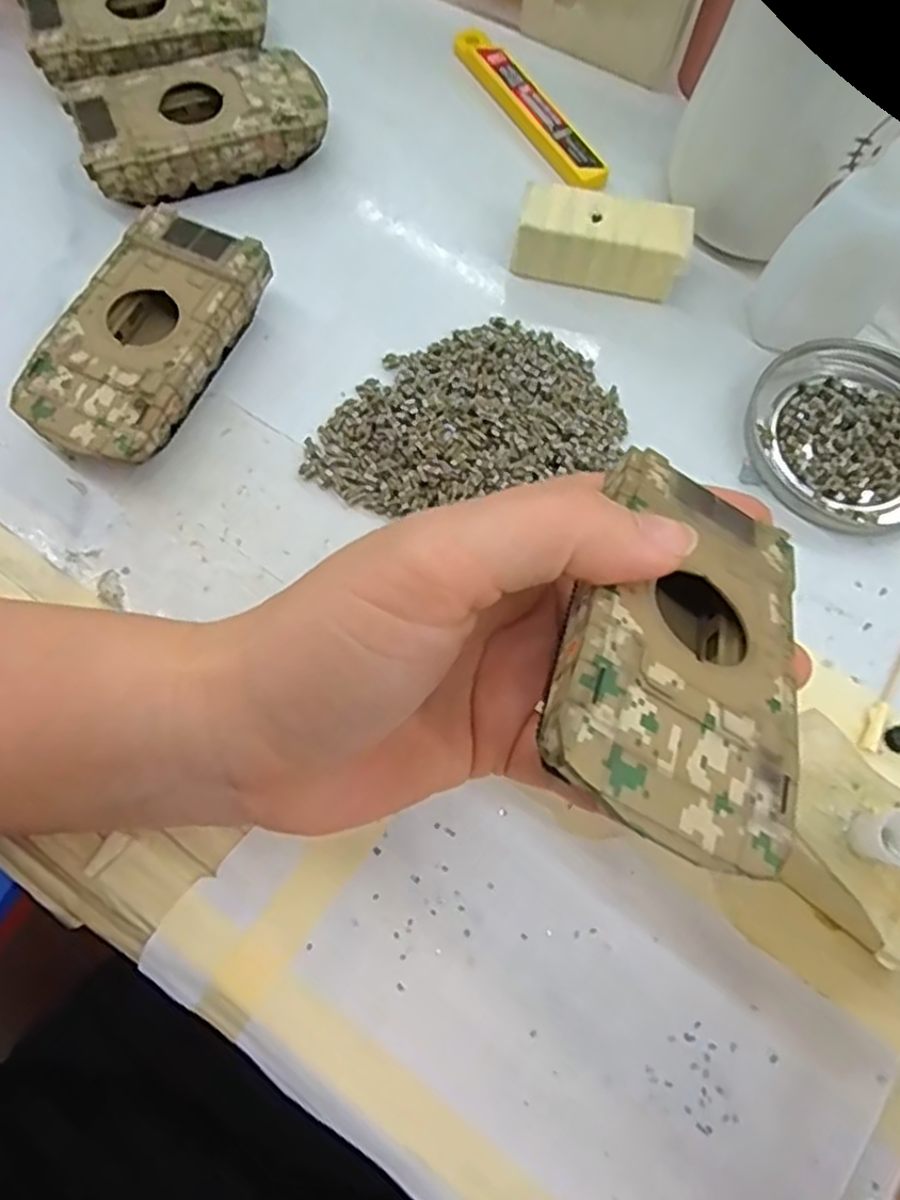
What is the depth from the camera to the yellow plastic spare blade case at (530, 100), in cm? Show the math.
Edge pixels: (461, 31), (598, 189)
True size across the view ~ 9.2 cm
Size in pixels = sqrt((598 - 461)**2 + (189 - 31)**2) = 209 px
Focal length ~ 740 px
Distance from the camera = focal length * true size / size in pixels = 740 * 9.2 / 209 = 32.6 cm
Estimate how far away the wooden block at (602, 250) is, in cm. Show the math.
Edge pixels: (518, 225), (688, 258)
True size across the view ~ 6.9 cm
Size in pixels = sqrt((688 - 518)**2 + (258 - 225)**2) = 173 px
Distance from the camera = focal length * true size / size in pixels = 740 * 6.9 / 173 = 29.5 cm
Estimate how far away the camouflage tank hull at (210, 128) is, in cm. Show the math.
Edge pixels: (81, 150), (328, 101)
True size across the view ~ 10.3 cm
Size in pixels = sqrt((328 - 81)**2 + (150 - 101)**2) = 252 px
Distance from the camera = focal length * true size / size in pixels = 740 * 10.3 / 252 = 30.2 cm
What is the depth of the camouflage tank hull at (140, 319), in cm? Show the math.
Edge pixels: (216, 230), (62, 452)
True size across the view ~ 9.7 cm
Size in pixels = sqrt((216 - 62)**2 + (452 - 230)**2) = 270 px
Distance from the camera = focal length * true size / size in pixels = 740 * 9.7 / 270 = 26.6 cm
